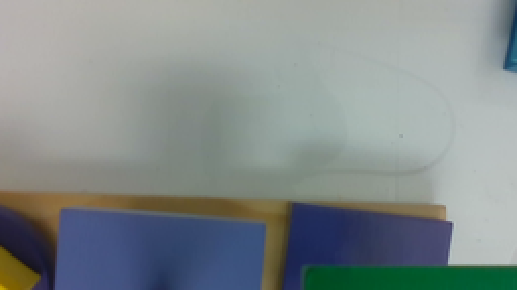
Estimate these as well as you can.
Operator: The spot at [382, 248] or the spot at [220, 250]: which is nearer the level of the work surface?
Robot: The spot at [382, 248].
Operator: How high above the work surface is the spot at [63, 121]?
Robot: 0.0 centimeters.
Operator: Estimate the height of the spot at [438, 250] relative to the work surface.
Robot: 3.8 centimeters.
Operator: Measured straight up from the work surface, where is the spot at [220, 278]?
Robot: 9.1 centimeters.
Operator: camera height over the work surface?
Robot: 33.0 centimeters.
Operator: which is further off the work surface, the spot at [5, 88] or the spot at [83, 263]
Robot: The spot at [83, 263].
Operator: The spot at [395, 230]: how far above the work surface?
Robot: 3.8 centimeters.
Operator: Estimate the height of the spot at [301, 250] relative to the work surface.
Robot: 3.8 centimeters.
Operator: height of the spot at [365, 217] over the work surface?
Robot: 3.7 centimeters.
